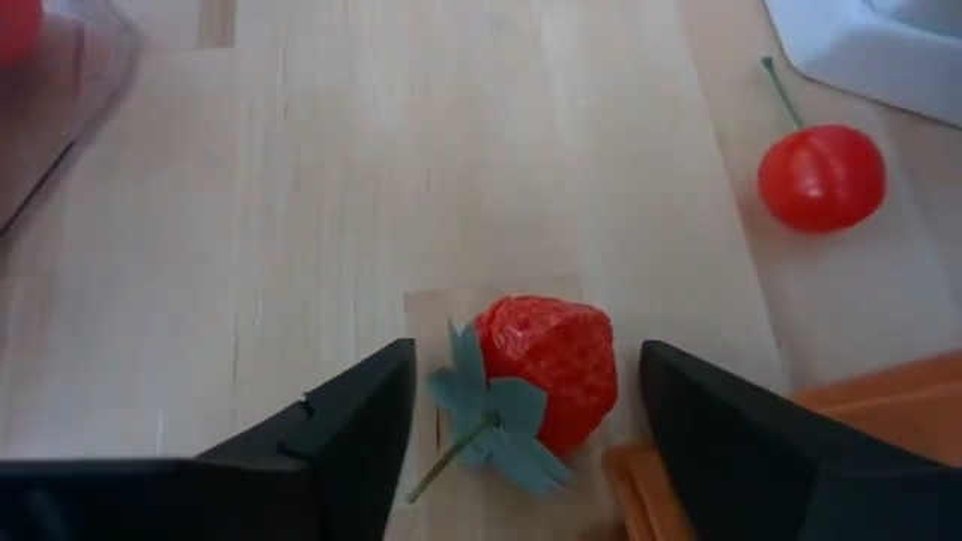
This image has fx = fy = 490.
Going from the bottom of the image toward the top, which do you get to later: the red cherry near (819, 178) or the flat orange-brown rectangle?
The red cherry.

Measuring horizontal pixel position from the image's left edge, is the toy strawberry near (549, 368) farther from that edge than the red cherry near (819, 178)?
No.

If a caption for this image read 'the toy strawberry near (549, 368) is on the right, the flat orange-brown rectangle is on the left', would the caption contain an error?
Yes.

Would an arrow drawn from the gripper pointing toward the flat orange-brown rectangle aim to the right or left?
Right.

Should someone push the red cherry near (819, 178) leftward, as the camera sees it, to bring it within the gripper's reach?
Yes.

